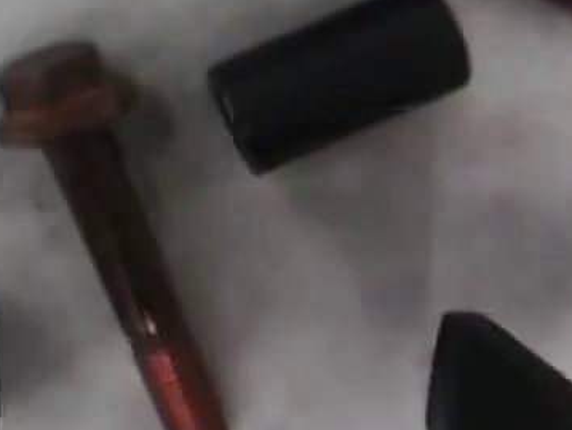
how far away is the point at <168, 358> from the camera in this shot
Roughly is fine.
12 cm
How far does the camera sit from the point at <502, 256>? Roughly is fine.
14 cm
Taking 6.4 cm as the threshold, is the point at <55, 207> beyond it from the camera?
yes
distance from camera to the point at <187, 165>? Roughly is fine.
12 cm
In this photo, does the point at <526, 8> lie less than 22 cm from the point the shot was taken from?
yes
